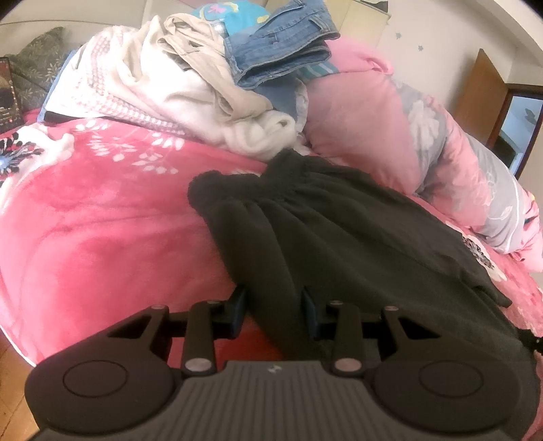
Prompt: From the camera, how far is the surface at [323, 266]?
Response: approx. 182 mm

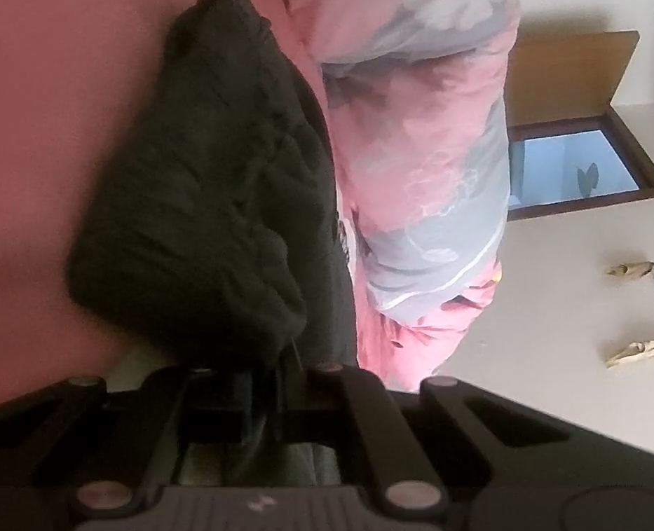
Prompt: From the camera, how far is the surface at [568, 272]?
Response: approx. 2268 mm

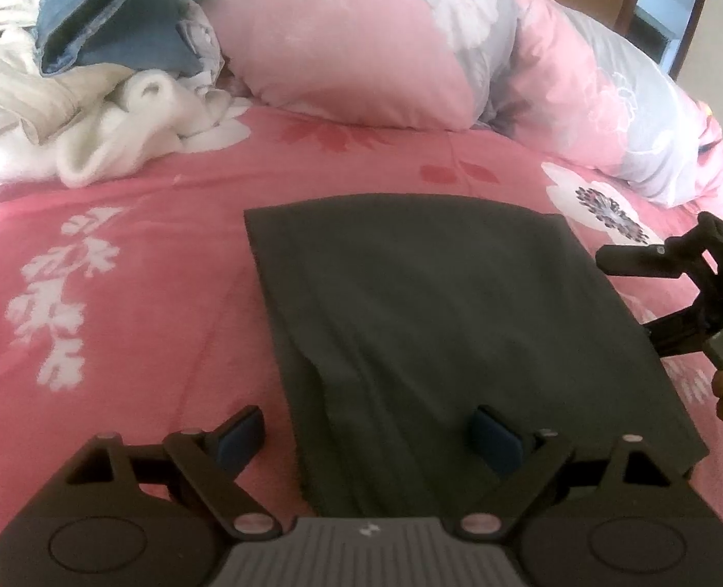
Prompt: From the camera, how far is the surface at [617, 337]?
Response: approx. 214 mm

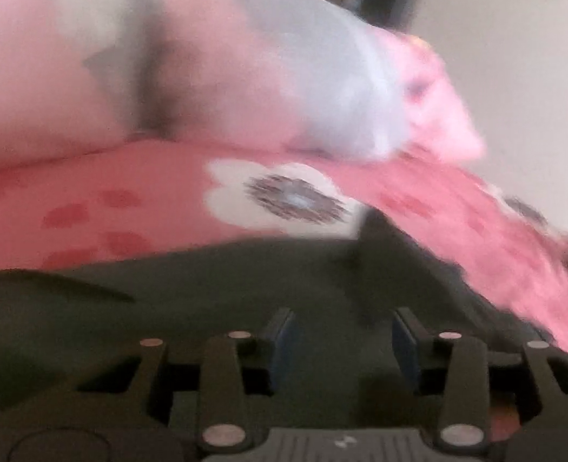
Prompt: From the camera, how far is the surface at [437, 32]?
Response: approx. 1894 mm

